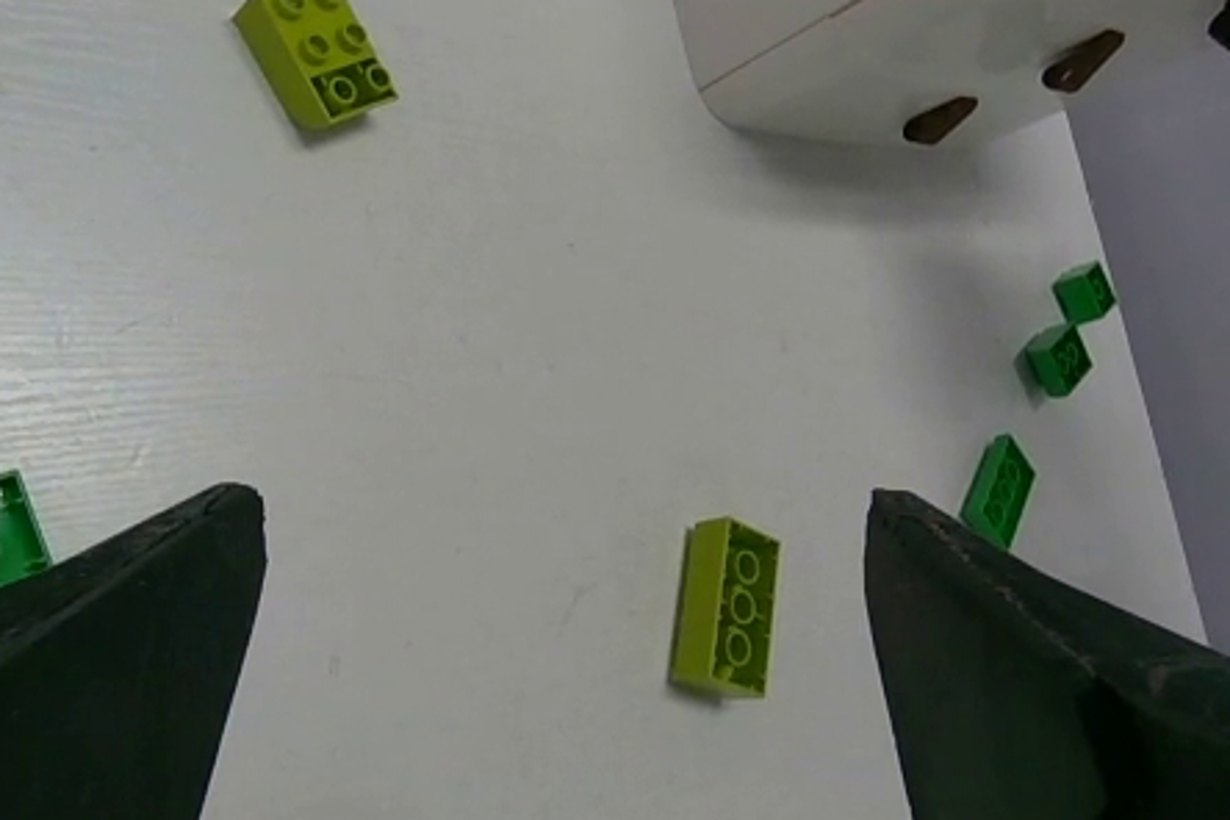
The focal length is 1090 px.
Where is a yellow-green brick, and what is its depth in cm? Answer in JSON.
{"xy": [724, 594], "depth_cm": 42.0}
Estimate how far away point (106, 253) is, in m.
0.312
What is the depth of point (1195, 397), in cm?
80.0
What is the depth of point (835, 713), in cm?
47.2
